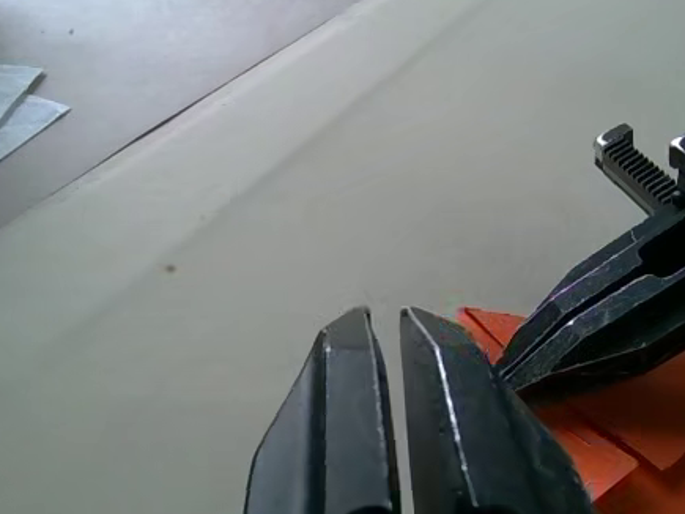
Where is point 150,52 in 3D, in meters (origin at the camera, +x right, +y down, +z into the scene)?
(-0.090, -0.095, 0.294)

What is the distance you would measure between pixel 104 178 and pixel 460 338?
0.599 ft

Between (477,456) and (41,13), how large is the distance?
33.8 cm

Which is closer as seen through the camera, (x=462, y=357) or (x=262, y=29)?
(x=462, y=357)

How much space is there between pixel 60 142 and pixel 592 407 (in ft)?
0.69

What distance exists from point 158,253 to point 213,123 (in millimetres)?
79

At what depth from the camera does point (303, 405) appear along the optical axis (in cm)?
7.1

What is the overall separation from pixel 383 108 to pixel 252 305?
0.13 m

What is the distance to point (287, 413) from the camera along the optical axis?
7.2cm

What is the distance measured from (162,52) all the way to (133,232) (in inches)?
4.90

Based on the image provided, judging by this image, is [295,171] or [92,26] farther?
[92,26]

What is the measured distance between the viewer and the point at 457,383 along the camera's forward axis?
71mm

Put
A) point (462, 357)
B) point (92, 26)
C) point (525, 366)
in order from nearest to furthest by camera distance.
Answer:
point (462, 357)
point (525, 366)
point (92, 26)

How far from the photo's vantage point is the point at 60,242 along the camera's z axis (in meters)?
0.20

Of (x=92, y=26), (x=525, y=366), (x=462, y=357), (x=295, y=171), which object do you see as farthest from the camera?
(x=92, y=26)

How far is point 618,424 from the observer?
0.16 meters

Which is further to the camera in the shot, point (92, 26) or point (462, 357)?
point (92, 26)

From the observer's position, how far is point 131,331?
0.583 ft

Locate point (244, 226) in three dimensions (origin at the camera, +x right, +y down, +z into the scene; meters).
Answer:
(-0.034, -0.010, 0.214)

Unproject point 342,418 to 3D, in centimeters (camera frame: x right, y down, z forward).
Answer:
(0.0, 1.8, 6.8)

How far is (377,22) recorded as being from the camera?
34.0 cm

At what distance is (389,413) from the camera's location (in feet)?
0.23

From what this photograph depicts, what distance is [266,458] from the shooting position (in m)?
0.07
